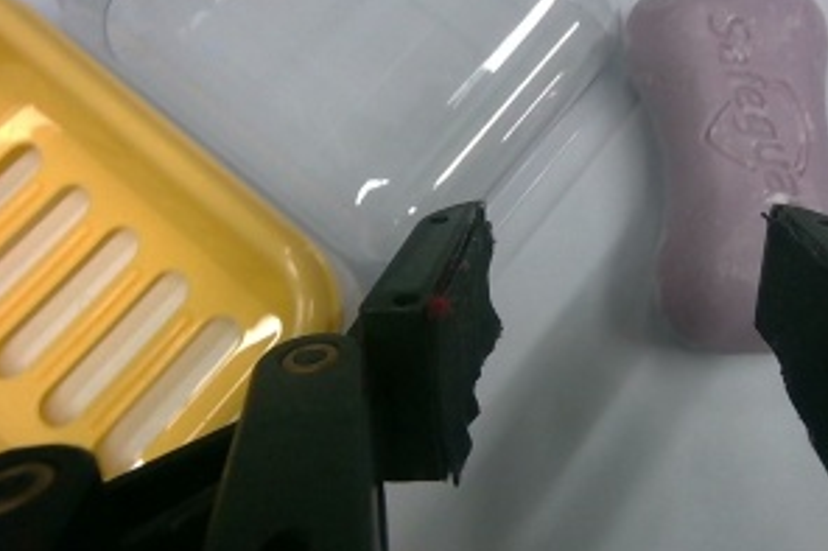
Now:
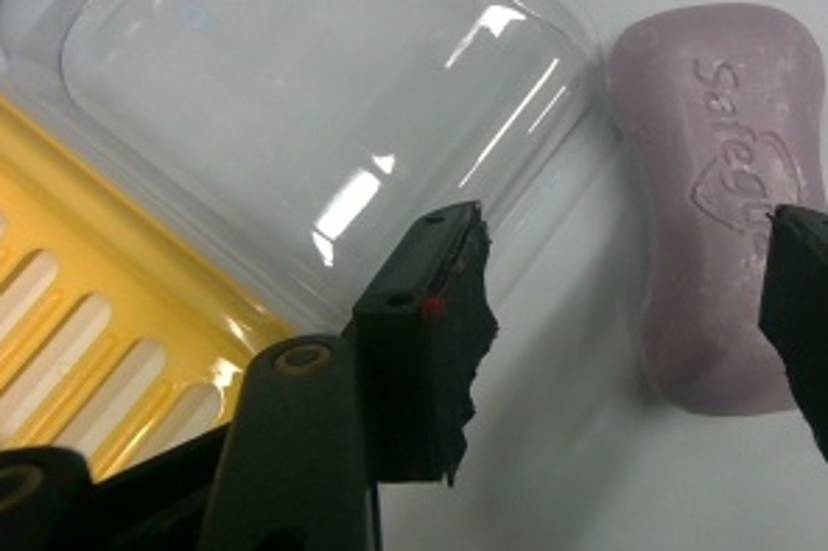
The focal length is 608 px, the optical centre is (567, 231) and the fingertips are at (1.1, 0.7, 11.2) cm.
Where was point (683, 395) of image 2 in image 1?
[695, 330]
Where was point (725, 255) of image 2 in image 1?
[738, 189]
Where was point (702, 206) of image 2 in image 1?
[716, 145]
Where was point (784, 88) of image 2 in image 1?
[793, 42]
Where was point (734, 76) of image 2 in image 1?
[746, 30]
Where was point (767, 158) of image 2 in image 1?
[778, 103]
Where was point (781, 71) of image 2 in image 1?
[790, 27]
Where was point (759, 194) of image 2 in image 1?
[770, 135]
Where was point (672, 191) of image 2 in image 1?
[687, 135]
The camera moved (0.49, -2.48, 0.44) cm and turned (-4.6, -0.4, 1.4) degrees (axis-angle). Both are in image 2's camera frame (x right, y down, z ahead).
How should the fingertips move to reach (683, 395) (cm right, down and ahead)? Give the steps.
Match in image 1: (695, 330)
Lens distortion: small
Corrected for the turn = (695, 330) rotated by (4.6, 0.4, -1.4) degrees = (700, 277)
Disparity in y = 277 − 395 = -118 px
Pixels from centre = 277 − 231 = 46 px
Depth = (focal length × move down − pixels from centre × move ahead) / disparity = (608 × (-2.48) − 46 × 0.44) / (-118) = (-1507.84 − 20.24) / (-118) = -1528.08 / (-118) = 12.9 cm
Right of the camera = (x − centre x) × depth / focal length = (683 − 567) × 12.9 / 608 = 2.5 cm
Down from the camera = (y − centre y) × depth / focal length = (395 − 231) × 12.9 / 608 = 3.5 cm
Offset = (right, down, depth) − fingertips = (2.5, 3.5, 12.9) − (1.1, 0.7, 11.2) = (1.4, 2.8, 1.7) cm
Between the fingers? no
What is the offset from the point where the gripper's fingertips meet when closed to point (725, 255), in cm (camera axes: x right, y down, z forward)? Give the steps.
Match in image 1: (738, 189)
Lens distortion: small
Corrected for the turn = (738, 189) rotated by (4.6, 0.4, -1.4) degrees = (742, 135)
Disparity in y = 135 − 255 = -120 px
Pixels from centre = 135 − 231 = -96 px
Depth = (focal length × move down − pixels from centre × move ahead) / disparity = (608 × (-2.48) − (-96) × 0.44) / (-120) = (-1507.84 − (-42.24)) / (-120) = -1465.6 / (-120) = 12.2 cm
Right of the camera = (x − centre x) × depth / focal length = (725 − 567) × 12.2 / 608 = 3.2 cm
Down from the camera = (y − centre y) × depth / focal length = (255 − 231) × 12.2 / 608 = 0.5 cm
Offset = (right, down, depth) − fingertips = (3.2, 0.5, 12.2) − (1.1, 0.7, 11.2) = (2.1, -0.2, 1.0) cm
Between the fingers? maybe
